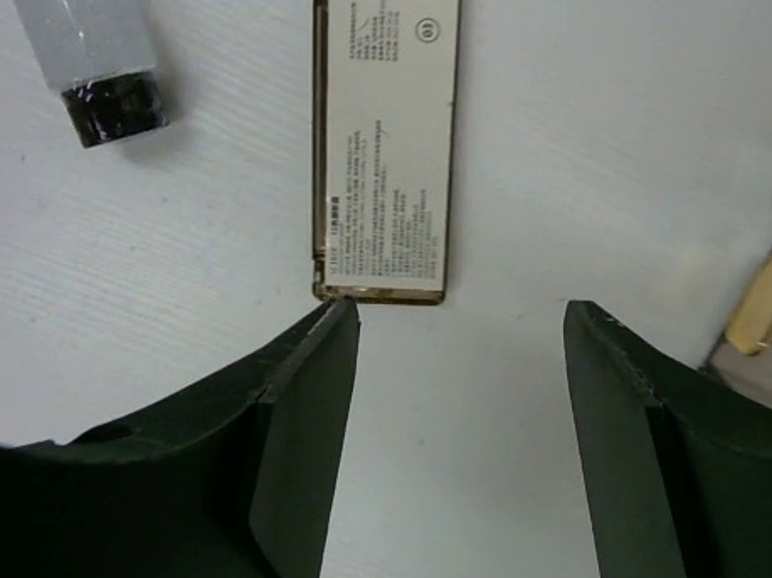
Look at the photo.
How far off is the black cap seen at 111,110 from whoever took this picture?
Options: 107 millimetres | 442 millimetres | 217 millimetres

217 millimetres

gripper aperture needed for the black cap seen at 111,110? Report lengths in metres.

0.019 metres

